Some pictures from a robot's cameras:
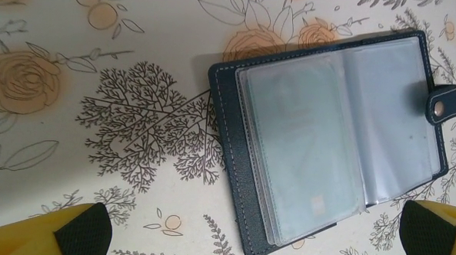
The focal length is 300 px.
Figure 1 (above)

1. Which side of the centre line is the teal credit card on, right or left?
right
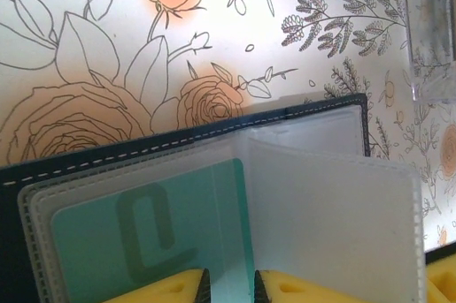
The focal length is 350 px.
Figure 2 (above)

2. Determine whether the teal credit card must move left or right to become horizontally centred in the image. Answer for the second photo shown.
right
